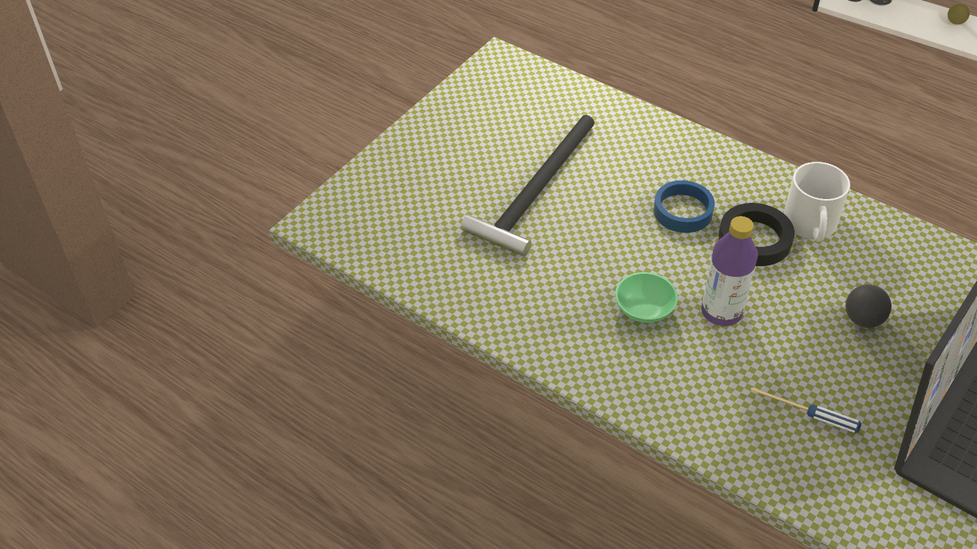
What distance is the screwdriver at (822, 414) from the camera at?

1.50 meters

Measure how far the ball at (868, 306) and the bowl at (646, 296) are from each other.

0.31 meters

Point (255, 393) vs the bowl at (646, 296): is the first one farther from the camera?

yes

Please give distance of the screwdriver at (822, 414) from point (255, 393).

1.24 meters

Quick check: how far is point (672, 181) from point (141, 107)?

1.68 meters

Which one is deeper in the image, point (812, 152) or the ball at (868, 306)?

point (812, 152)

How much greater is the camera distance to point (328, 19) than to point (672, 181)?

1.39 meters

